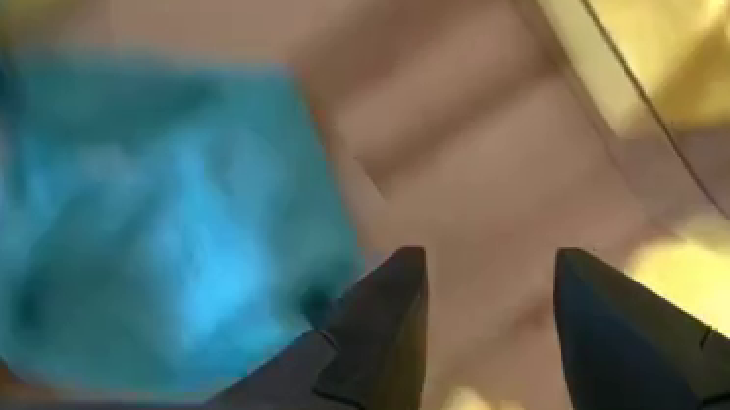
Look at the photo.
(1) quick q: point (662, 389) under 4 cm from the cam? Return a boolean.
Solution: False
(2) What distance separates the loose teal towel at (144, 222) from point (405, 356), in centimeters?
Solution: 23.9
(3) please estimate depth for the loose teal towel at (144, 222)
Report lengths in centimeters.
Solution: 29.4
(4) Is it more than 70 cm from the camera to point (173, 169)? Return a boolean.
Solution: False
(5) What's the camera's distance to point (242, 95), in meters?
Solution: 0.298
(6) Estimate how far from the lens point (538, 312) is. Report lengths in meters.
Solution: 0.322
